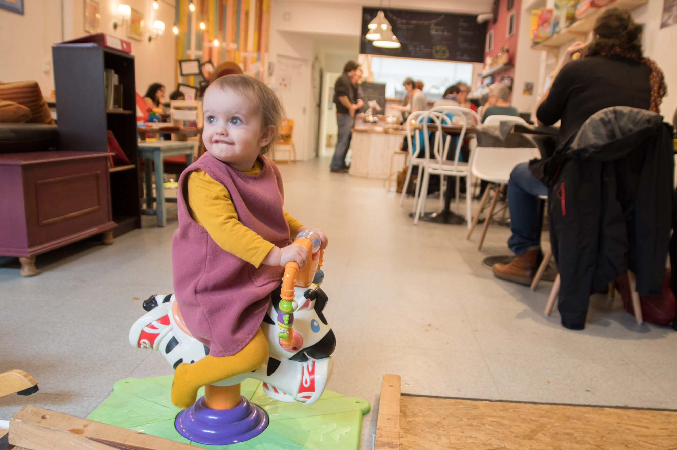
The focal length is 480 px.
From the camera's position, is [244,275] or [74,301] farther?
[74,301]

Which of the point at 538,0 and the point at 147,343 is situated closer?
the point at 147,343

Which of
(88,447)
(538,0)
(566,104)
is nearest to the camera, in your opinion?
(88,447)

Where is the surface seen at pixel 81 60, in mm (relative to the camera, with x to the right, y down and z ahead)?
(-1424, -912, 2678)

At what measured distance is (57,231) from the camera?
232 cm

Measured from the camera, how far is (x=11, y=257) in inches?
92.5

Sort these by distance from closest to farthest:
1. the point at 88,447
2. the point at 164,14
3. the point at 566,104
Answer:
1. the point at 88,447
2. the point at 566,104
3. the point at 164,14

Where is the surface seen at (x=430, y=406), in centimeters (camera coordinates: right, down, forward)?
(23, 46, 123)

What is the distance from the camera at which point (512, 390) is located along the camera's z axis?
1.39 m

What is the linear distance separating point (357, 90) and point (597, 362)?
640cm

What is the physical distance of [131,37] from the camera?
6457 millimetres

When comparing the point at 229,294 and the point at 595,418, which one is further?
the point at 595,418

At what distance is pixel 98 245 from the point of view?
2.73m

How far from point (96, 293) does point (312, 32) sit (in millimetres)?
7301

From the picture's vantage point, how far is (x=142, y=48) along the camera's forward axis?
22.3 feet

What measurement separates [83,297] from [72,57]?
4.95ft

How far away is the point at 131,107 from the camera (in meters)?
3.13

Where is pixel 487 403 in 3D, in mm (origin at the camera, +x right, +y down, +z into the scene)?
(387, 465, 1258)

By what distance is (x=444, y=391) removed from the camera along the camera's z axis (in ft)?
4.52

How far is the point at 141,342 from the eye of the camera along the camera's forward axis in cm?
102

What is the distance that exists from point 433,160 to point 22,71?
154 inches

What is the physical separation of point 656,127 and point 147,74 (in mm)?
6783

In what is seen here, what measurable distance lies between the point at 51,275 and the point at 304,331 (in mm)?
1749
